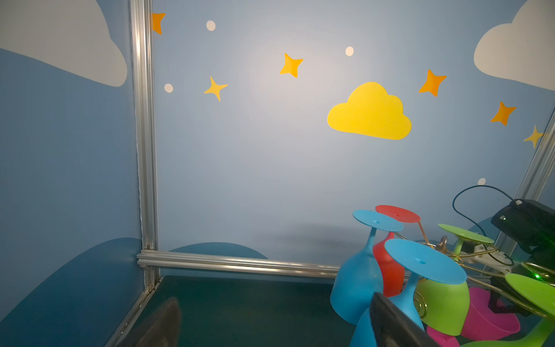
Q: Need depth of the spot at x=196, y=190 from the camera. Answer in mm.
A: 565mm.
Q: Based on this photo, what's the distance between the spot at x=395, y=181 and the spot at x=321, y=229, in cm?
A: 26.8cm.
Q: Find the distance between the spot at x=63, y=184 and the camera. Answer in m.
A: 0.332m.
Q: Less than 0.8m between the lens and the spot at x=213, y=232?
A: Yep.
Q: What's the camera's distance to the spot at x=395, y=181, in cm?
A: 60.3cm.
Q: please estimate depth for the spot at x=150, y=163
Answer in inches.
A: 20.5in.
